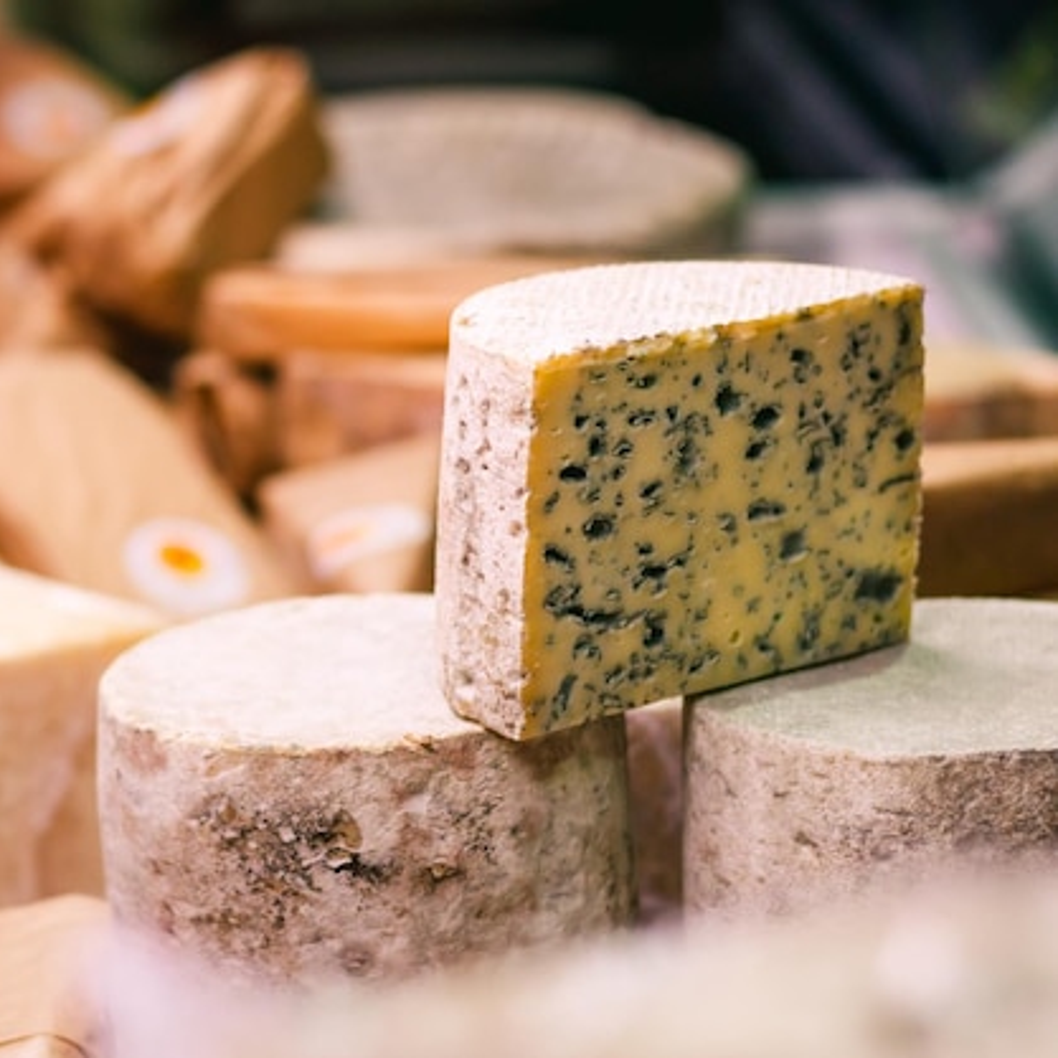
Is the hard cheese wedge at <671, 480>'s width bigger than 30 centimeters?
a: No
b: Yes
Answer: a
